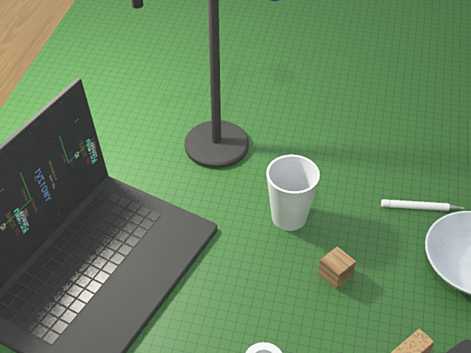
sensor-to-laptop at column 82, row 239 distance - 108.0 cm
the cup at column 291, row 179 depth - 110.9 cm
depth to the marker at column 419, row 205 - 113.2 cm
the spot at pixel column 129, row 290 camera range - 101.9 cm
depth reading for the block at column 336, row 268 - 101.5 cm
